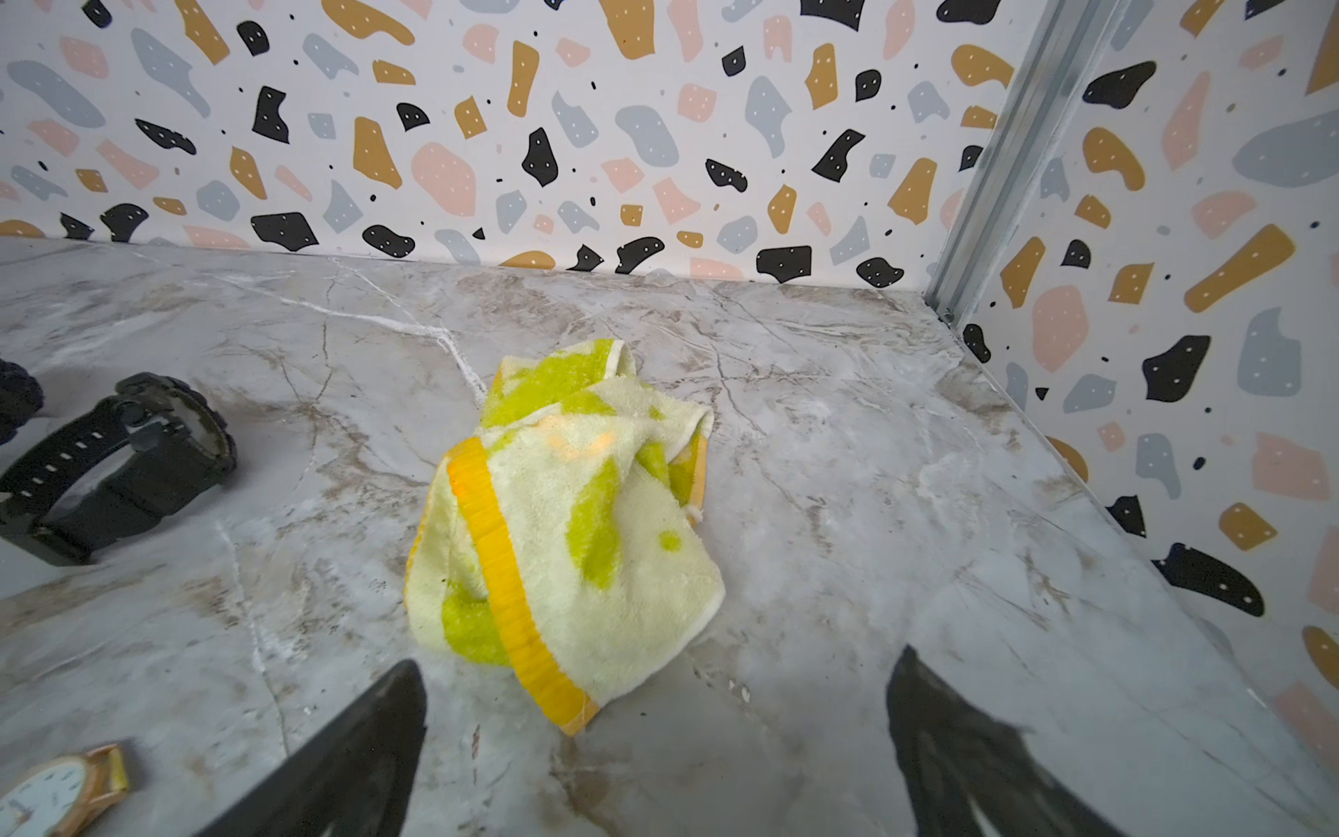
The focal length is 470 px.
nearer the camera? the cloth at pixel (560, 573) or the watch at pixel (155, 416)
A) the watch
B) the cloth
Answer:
B) the cloth
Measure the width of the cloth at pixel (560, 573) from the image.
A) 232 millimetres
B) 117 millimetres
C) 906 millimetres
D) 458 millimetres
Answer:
B) 117 millimetres
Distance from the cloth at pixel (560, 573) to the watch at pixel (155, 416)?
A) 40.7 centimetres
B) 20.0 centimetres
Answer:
B) 20.0 centimetres
